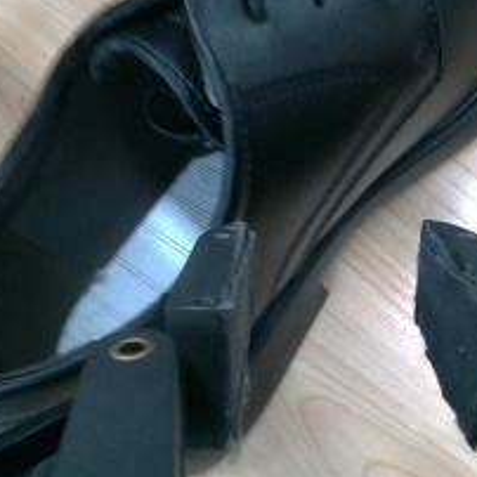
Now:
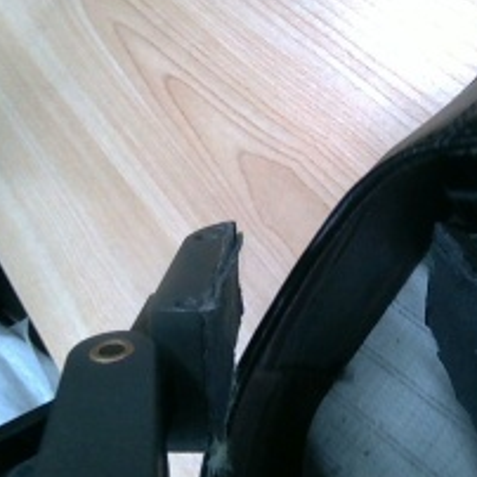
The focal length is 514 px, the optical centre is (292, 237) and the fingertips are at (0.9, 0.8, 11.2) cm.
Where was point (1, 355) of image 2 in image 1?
out of view
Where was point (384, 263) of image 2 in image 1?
[123, 183]
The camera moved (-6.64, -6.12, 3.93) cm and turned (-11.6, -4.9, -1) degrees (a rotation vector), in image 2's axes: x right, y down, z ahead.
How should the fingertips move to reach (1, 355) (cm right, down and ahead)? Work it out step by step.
Same point in image 1: out of view, so can't triangulate
Depth by eye ≈ 28.5 cm
Right of the camera ≈ -16.3 cm
Down from the camera ≈ 6.6 cm
Offset = (right, down, depth) − fingertips = (-16.3, 6.6, 28.5) − (0.9, 0.8, 11.2) = (-17.2, 5.8, 17.3) cm
Is that point where the fingertips would close? no
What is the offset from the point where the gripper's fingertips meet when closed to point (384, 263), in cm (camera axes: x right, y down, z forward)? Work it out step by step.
Same point in image 1: (123, 183)
Lens distortion: small
Corrected for the turn = (123, 183) rotated by (11.6, 4.9, 1) degrees = (166, 74)
Disparity in x = 166 − 384 = -218 px
Pixels from centre = 166 − 292 = -126 px
Depth = (focal length × move right − pixels from centre × move ahead) / disparity = (514 × (-6.64) − (-126) × 3.93) / (-218) = (-3412.96 − (-495.18)) / (-218) = -2917.78 / (-218) = 13.4 cm
Right of the camera = (x − centre x) × depth / focal length = (384 − 292) × 13.4 / 514 = 2.4 cm
Down from the camera = (y − centre y) × depth / focal length = (263 − 237) × 13.4 / 514 = 0.7 cm
Offset = (right, down, depth) − fingertips = (2.4, 0.7, 13.4) − (0.9, 0.8, 11.2) = (1.5, -0.1, 2.2) cm
Is that point where the fingertips would close? no
